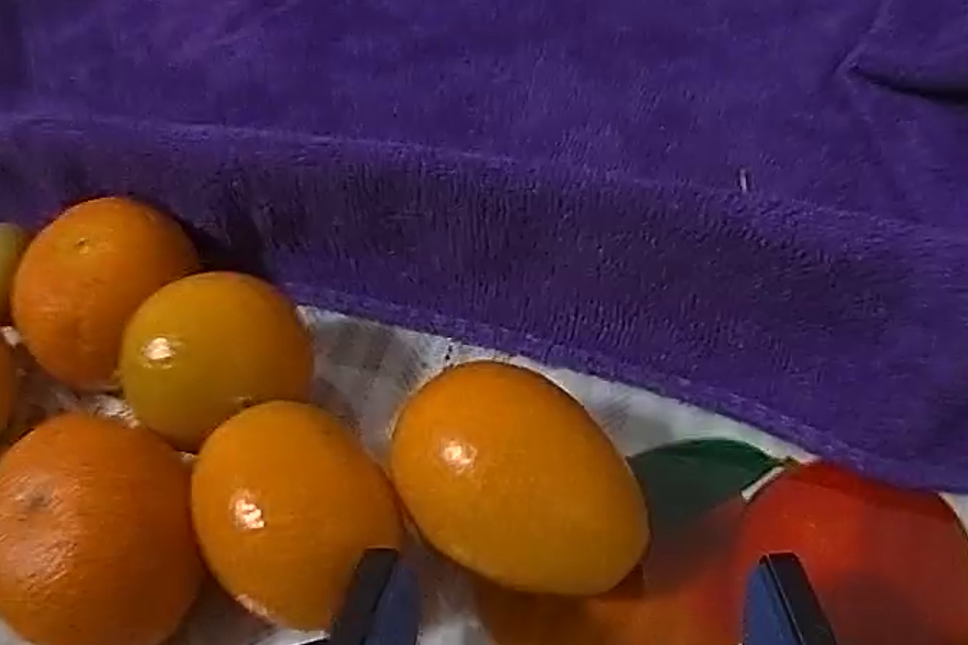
> Is the oval orange fruit at 520,479 closer to the camera than the purple towel at 563,61? Select closer if so, farther if not.
A: farther
B: closer
B: closer
> Relative to where the oval orange fruit at 520,479 is in the frame, is the purple towel at 563,61 up or down?
A: up
B: down
A: up
> is a 3 cm opening between the fingers wide enough for the oval orange fruit at 520,479?
A: No
B: Yes
A: No
